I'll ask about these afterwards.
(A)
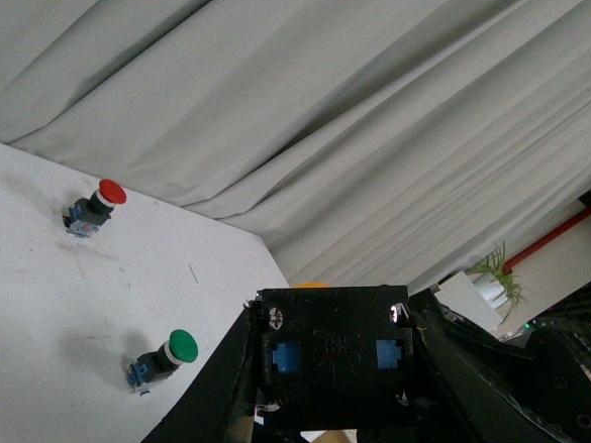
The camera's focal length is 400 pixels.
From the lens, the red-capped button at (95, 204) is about 484mm away.
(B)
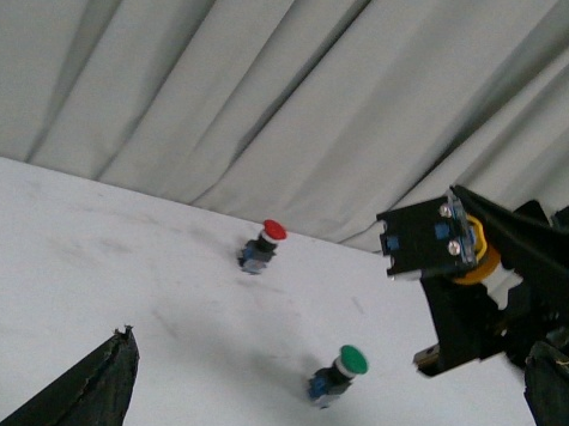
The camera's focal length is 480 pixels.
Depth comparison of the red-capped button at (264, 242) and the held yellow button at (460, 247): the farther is the red-capped button.
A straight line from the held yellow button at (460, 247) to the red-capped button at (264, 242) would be 465mm long.
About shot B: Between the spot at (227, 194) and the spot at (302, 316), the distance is 213mm.
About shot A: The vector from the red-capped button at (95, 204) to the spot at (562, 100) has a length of 1215mm.
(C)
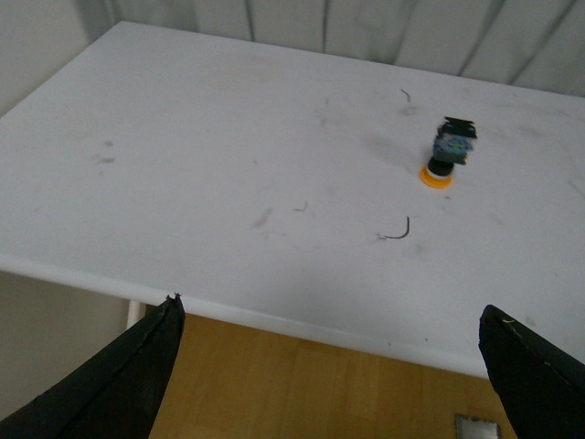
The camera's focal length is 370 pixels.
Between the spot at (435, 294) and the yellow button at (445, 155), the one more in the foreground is the spot at (435, 294).
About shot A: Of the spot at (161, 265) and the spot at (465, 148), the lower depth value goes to the spot at (161, 265).
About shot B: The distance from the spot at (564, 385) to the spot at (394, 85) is 661mm.
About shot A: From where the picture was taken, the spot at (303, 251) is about 1084mm away.
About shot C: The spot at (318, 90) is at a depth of 547mm.
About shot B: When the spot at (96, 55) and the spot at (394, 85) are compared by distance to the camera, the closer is the spot at (96, 55).
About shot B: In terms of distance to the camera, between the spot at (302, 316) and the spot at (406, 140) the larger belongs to the spot at (406, 140).
